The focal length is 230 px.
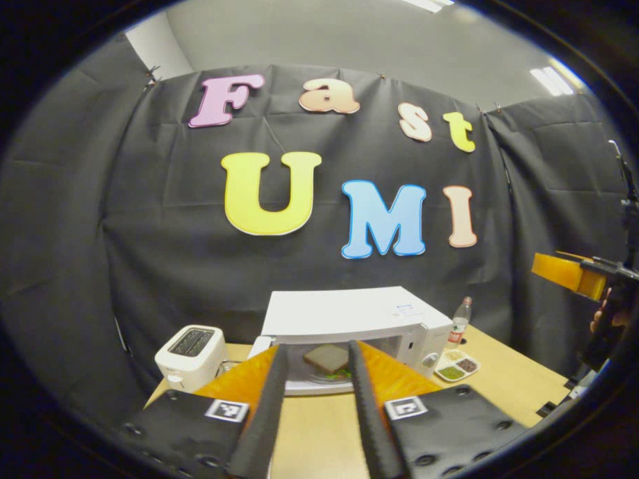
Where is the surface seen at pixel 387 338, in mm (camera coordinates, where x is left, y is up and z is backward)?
(-187, -303, -528)

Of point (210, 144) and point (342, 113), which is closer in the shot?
point (210, 144)

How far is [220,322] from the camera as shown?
2.227 feet

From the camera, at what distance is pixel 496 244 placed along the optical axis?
0.840m

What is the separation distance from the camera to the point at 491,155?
0.861m

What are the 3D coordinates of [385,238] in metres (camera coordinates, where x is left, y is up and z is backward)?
(-0.245, 0.005, -0.793)

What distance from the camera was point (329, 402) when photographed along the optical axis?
0.426 m

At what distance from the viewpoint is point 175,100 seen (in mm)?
630

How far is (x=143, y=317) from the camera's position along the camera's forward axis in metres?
0.618

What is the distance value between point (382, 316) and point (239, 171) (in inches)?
26.36

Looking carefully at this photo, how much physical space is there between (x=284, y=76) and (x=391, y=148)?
0.611 m

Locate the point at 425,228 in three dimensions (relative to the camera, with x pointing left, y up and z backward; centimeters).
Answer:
(-42.7, 5.4, -82.4)

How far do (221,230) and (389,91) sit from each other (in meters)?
1.024

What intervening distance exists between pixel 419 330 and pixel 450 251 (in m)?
0.556

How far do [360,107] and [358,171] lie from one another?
359 mm

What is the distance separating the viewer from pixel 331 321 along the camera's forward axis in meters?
0.441

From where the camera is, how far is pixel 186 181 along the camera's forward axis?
657mm

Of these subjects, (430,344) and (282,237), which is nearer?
(430,344)

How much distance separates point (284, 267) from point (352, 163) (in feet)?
1.624

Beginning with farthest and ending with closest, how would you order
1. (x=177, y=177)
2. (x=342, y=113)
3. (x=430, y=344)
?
(x=342, y=113) → (x=177, y=177) → (x=430, y=344)

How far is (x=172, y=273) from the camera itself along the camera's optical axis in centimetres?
64.0

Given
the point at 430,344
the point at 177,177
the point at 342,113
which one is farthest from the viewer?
the point at 342,113
